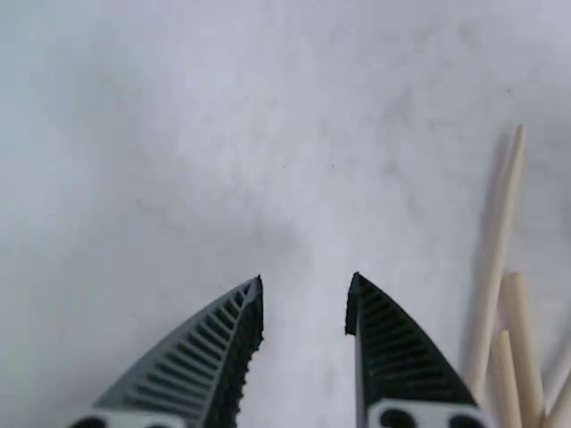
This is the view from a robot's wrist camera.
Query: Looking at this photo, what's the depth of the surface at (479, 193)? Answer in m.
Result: Somewhere near 0.153 m.
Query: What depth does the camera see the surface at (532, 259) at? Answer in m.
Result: About 0.151 m from the camera.
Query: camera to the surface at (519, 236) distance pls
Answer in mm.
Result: I'd estimate 151 mm.
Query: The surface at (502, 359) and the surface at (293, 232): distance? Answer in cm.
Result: Somewhere around 8.9 cm.
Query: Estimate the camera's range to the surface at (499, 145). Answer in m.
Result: It's roughly 0.154 m from the lens.
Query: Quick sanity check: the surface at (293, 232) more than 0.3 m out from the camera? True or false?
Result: false
